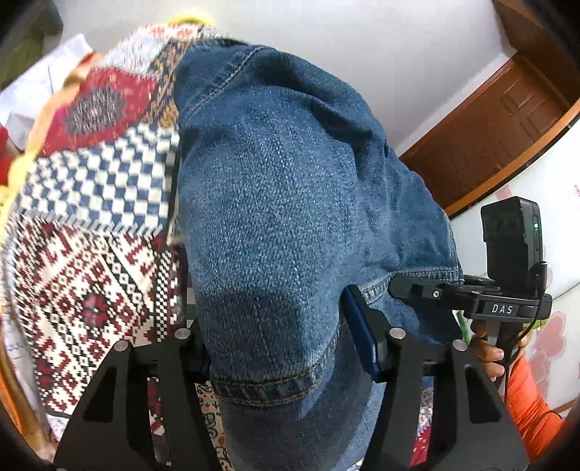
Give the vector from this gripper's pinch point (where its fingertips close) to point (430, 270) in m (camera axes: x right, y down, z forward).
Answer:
(0.111, -0.005, 0.020)

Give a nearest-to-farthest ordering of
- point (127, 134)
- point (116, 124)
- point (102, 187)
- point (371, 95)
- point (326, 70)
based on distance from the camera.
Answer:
1. point (102, 187)
2. point (127, 134)
3. point (116, 124)
4. point (326, 70)
5. point (371, 95)

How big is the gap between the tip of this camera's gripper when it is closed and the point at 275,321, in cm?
6.0

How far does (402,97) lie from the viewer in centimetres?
143.1

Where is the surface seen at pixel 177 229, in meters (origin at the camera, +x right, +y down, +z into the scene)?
(-0.111, -0.004, 0.198)

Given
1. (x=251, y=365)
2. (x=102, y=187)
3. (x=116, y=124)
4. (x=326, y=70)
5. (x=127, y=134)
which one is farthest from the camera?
(x=326, y=70)

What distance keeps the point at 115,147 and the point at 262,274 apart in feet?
0.843

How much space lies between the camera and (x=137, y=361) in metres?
0.060

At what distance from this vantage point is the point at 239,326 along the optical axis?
7.0 centimetres

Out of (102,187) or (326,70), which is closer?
(102,187)

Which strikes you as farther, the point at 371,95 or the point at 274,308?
the point at 371,95

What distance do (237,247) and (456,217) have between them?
1445 millimetres

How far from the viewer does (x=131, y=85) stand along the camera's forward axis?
0.823 feet

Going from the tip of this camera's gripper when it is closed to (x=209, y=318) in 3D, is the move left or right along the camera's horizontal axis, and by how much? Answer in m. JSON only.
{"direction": "left", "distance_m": 0.029}

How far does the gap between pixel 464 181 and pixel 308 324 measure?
2057 millimetres

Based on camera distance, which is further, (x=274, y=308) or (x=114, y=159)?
(x=114, y=159)

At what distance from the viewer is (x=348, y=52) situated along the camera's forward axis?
41.32 inches

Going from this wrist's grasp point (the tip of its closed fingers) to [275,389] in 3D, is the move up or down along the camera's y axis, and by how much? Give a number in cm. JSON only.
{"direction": "down", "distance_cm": 2.3}

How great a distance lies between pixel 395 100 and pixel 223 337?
2011 millimetres

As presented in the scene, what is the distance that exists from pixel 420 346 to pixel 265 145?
0.098 m

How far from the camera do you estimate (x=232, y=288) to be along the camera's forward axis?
0.232 feet

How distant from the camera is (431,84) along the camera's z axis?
128.0 cm

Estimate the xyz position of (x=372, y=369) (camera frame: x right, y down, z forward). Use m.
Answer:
(0.030, 0.049, 0.065)

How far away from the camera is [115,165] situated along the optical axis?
18.5 centimetres

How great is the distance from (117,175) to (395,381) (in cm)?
27.9

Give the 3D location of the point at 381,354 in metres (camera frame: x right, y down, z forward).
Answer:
(0.033, 0.044, 0.067)

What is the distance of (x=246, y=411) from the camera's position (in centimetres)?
6.7
